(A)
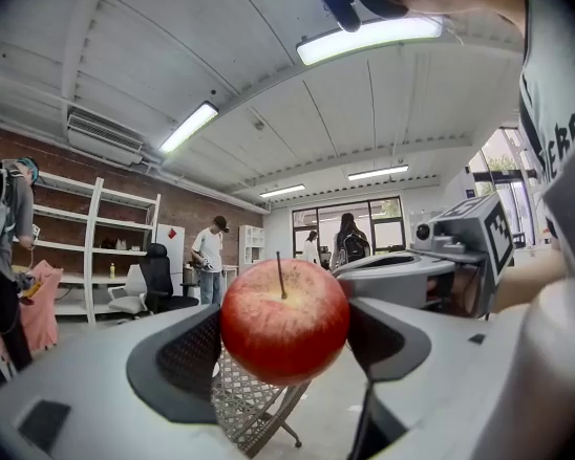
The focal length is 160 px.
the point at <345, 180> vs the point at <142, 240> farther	The point at <345, 180>
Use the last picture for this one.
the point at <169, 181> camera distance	2.43 m
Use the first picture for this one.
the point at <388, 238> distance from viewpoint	3.93 m
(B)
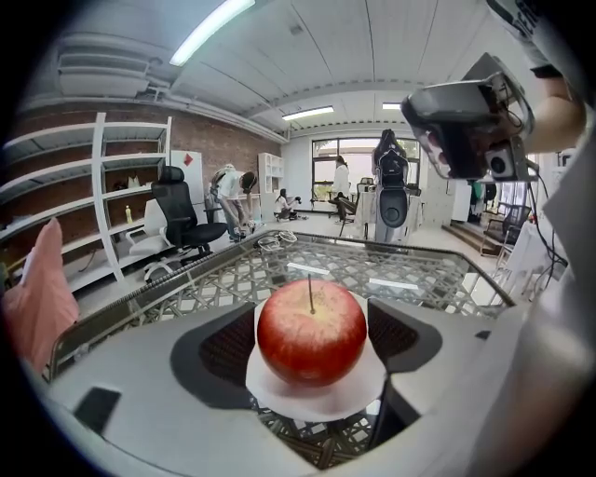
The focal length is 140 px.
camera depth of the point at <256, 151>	3.27 m
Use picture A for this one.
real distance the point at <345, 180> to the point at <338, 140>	1.66 m
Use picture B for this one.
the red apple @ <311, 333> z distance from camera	0.09 m
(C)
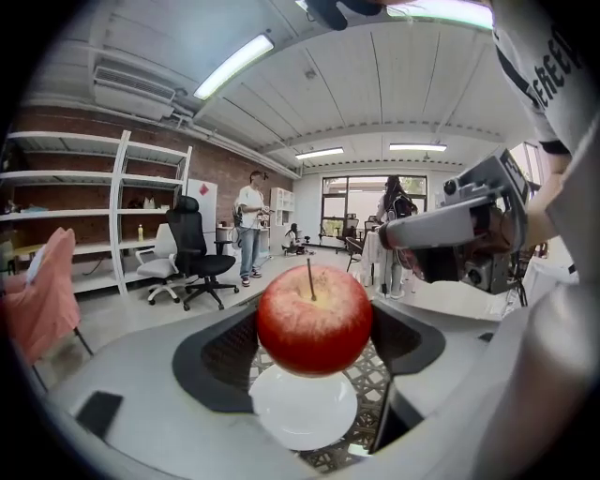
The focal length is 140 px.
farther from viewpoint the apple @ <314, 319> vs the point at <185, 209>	The point at <185, 209>
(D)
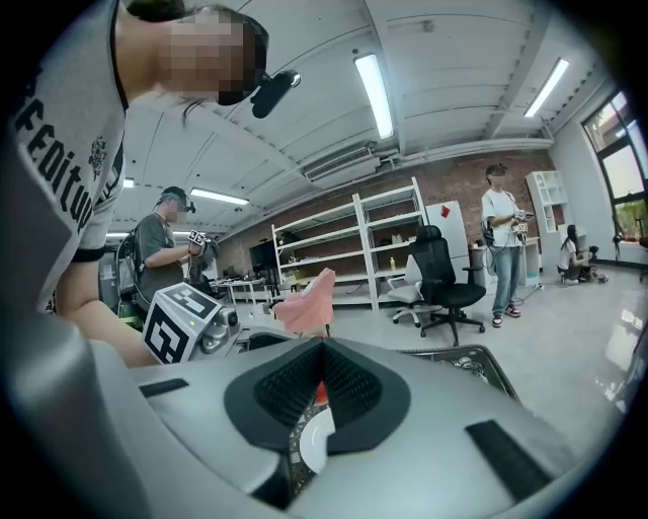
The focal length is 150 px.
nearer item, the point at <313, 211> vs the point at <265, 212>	The point at <313, 211>
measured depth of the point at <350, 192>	2.84 m
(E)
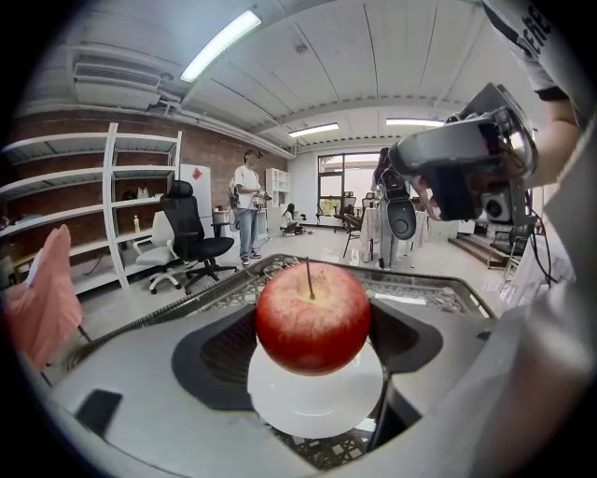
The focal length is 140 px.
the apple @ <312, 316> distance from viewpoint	0.10 m
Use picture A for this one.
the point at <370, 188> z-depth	3.95 m
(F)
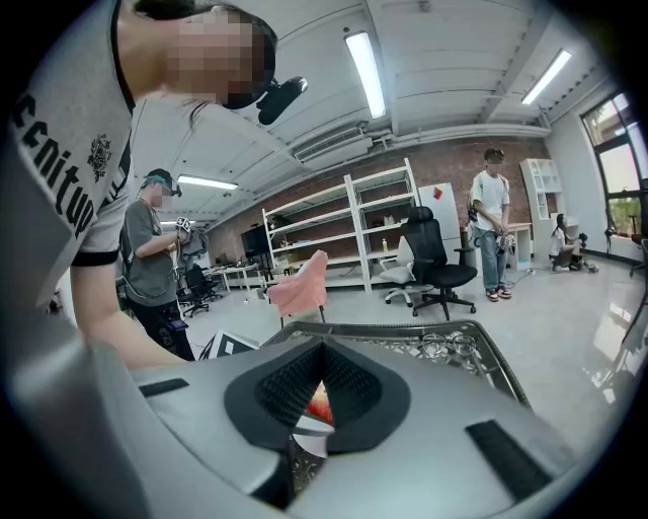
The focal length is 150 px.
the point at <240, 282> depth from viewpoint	4.30 m
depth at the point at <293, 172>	3.01 m
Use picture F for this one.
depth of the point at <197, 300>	2.85 m
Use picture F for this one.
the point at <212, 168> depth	2.12 m
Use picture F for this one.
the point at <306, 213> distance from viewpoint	3.07 m
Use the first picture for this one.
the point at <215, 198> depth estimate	3.61 m
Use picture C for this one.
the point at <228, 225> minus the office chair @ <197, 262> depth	1.63 m
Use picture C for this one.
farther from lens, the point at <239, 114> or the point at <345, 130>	The point at <345, 130>
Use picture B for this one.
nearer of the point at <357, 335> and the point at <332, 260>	The point at <357, 335>
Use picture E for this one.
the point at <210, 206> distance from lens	1.89 m
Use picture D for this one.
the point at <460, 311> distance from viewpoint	1.13 m
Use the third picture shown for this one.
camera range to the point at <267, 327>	0.10 m
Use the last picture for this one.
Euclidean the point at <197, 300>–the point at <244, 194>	2.80 m
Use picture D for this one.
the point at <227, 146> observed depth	1.57 m
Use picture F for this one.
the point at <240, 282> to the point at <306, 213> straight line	3.01 m
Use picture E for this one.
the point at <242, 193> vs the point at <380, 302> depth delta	1.55 m
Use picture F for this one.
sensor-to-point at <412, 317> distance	1.37 m
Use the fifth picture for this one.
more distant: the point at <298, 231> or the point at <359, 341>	The point at <298, 231>
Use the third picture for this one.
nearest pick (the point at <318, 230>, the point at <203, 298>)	The point at <203, 298>
